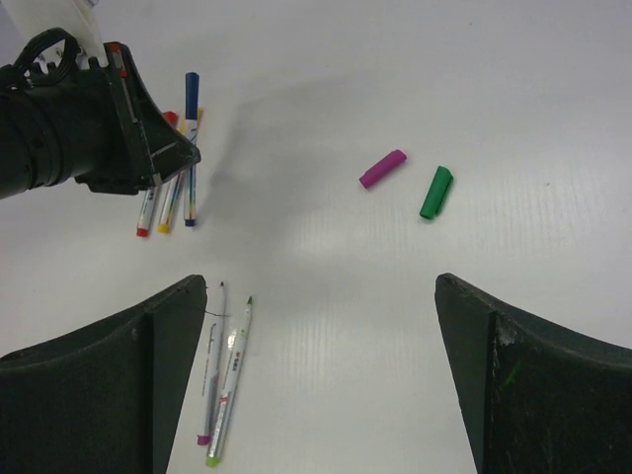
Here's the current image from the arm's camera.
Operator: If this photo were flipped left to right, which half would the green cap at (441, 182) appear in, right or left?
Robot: left
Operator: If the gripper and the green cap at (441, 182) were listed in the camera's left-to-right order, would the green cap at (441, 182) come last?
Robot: yes
